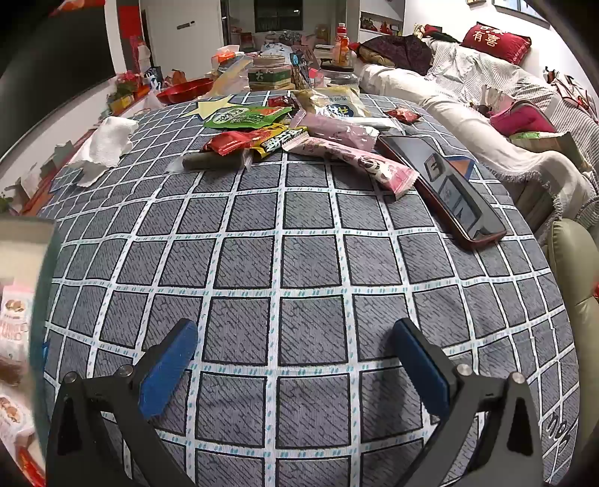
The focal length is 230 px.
1. Estimate depth: point column 137, row 235. I need it in centimetres. No need to be exact. Spell it out.
sixteen centimetres
2. Camera-to-point column 238, row 227 range in centimetres? No need to be exact. Spell it out.
sixteen centimetres
3. I'd like to know which is nearer the camera: point column 404, row 267 or point column 425, row 433.
point column 425, row 433
4. In this image, is point column 228, row 402 over 20 centimetres away from the camera? (yes/no)
no
5. Given point column 409, row 395 and point column 182, row 111, return the one farther from the camera.
point column 182, row 111
6. How much is the distance from point column 228, row 402 to point column 182, row 111 in centimetres? No need to be exact. Spell it out.
forty-seven centimetres
